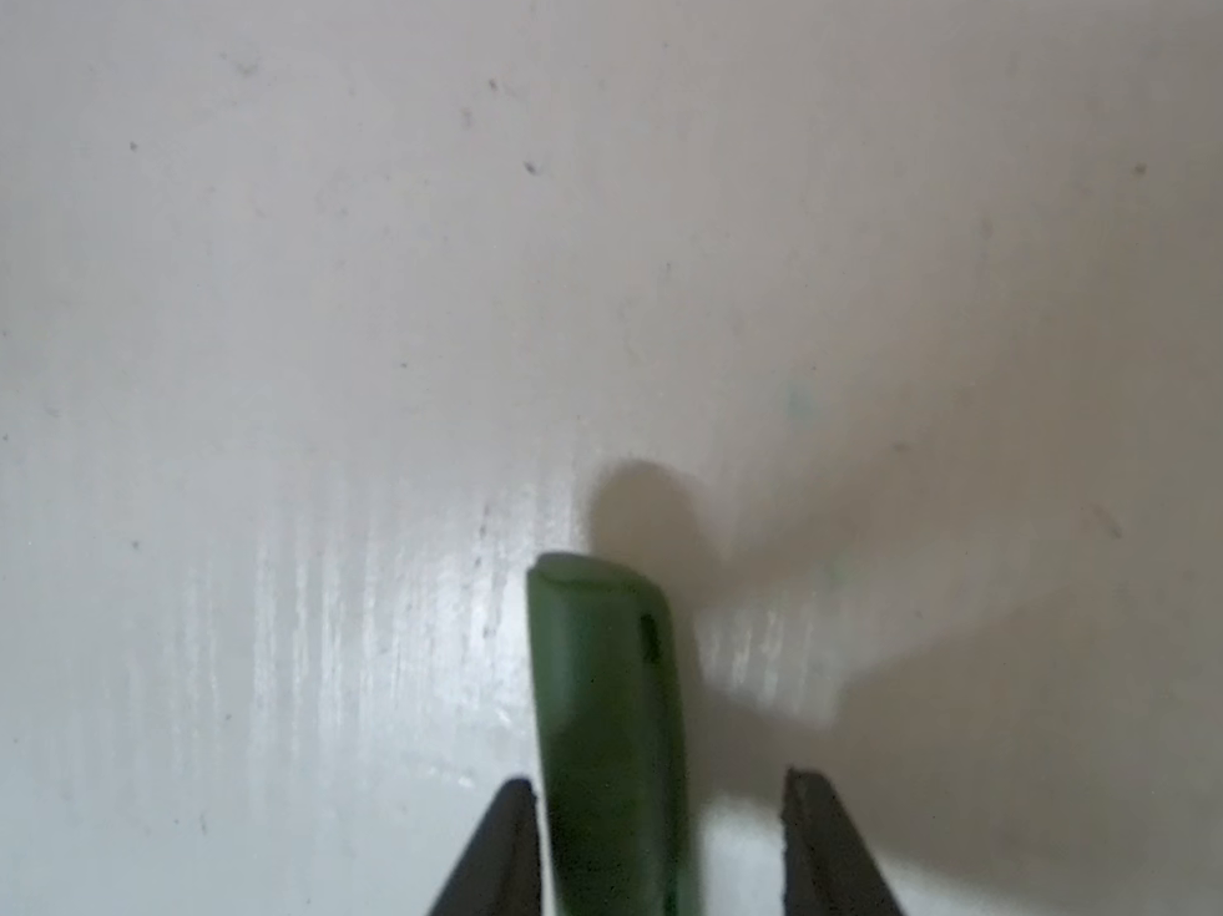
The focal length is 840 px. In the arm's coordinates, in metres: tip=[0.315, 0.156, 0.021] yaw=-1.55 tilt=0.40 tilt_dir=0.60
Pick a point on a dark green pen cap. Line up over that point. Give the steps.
Dark green pen cap: at (607, 789)
Spot straight below the gripper: (659, 800)
Offset right in the image ≈ -0.006 m
Offset up in the image ≈ 0.001 m
Image right, in the arm's axes = (cos(yaw), sin(yaw)) = (cos(-1.55), sin(-1.55)) = (0.021, -1.000)
Image up, in the arm's axes = (-sin(yaw), cos(yaw)) = (1.000, 0.021)
Move = offset right * image right + offset up * image up = -0.006 * (0.021, -1.000) + 0.001 * (1.000, 0.021) = (0.001, 0.006) m
New position = tip + move = (0.315, 0.156) + (0.001, 0.006) = (0.316, 0.162) m
Length of the move = sqrt(0.001^2 + 0.006^2) = 0.006 m
Lined up already (within 0.02 m)? 0.006 < 0.02, so yes
